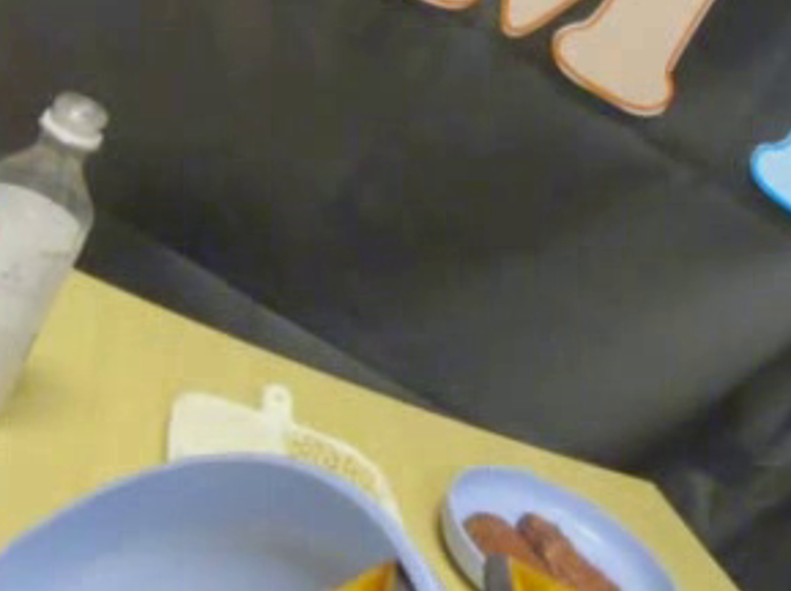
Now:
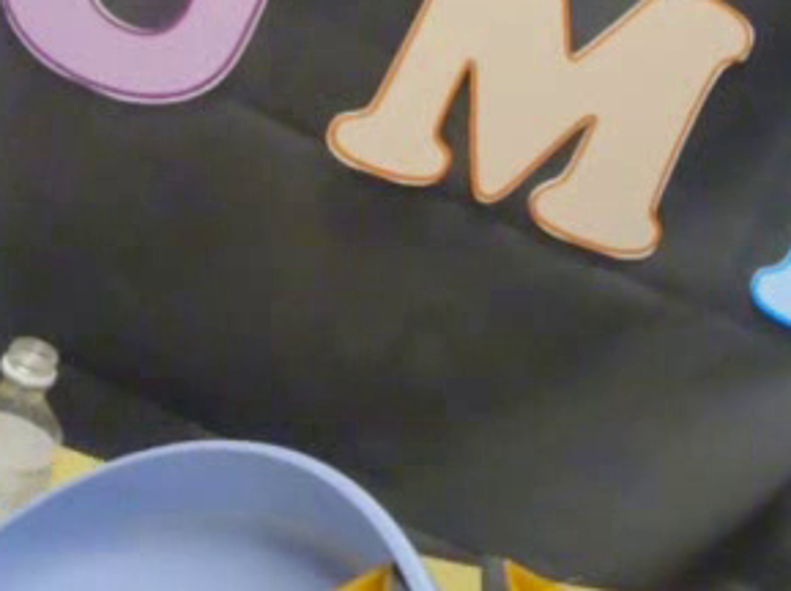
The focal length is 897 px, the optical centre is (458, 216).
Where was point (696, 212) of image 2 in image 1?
[708, 80]
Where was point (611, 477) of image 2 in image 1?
[589, 339]
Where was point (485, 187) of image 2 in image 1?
[513, 19]
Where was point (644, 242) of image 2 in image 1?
[656, 99]
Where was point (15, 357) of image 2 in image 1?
[58, 113]
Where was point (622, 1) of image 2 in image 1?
out of view
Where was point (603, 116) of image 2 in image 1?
out of view
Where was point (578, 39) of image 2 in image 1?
out of view
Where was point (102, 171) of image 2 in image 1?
out of view
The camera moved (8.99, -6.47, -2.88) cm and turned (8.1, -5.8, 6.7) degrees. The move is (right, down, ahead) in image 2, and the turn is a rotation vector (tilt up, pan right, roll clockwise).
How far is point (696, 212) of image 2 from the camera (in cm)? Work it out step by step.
Match in image 1: (708, 80)
Lens distortion: too large to triangulate
Depth by eye ≈ 91.5 cm
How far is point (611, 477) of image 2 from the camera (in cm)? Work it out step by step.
Match in image 1: (589, 339)
Lens distortion: too large to triangulate
Depth by eye ≈ 90.7 cm
